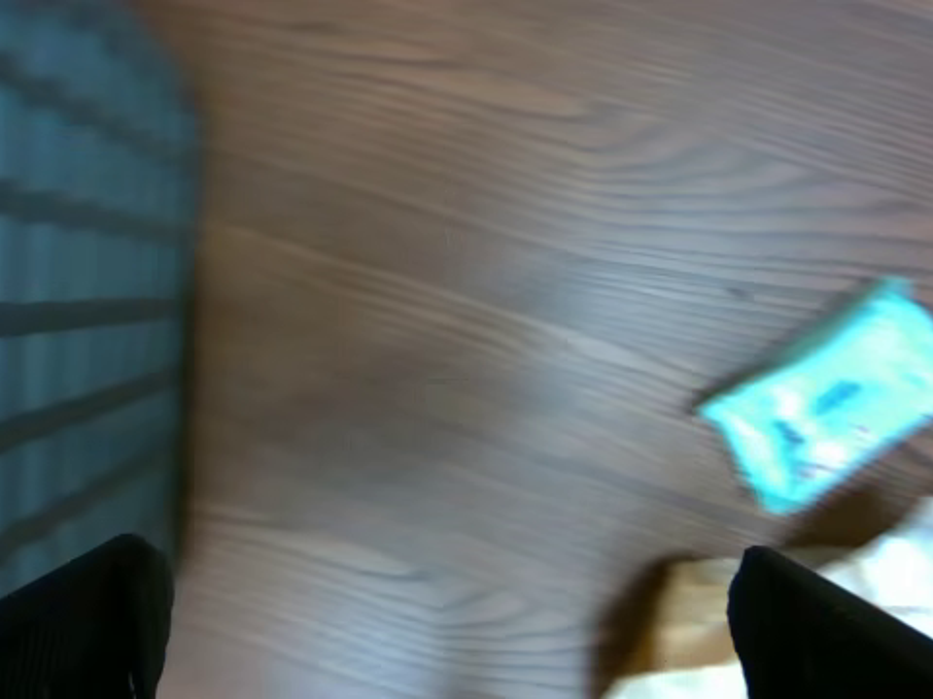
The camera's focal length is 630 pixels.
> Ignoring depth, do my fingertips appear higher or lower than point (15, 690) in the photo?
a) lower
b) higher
b) higher
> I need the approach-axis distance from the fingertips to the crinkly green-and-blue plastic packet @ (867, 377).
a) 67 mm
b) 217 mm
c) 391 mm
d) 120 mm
b) 217 mm
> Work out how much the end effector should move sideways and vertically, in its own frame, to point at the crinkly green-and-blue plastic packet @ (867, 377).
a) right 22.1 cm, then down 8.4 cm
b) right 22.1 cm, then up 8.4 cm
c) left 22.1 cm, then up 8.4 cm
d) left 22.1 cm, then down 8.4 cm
a) right 22.1 cm, then down 8.4 cm
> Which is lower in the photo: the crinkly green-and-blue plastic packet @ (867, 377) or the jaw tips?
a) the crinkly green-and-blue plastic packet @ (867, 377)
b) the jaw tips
b) the jaw tips
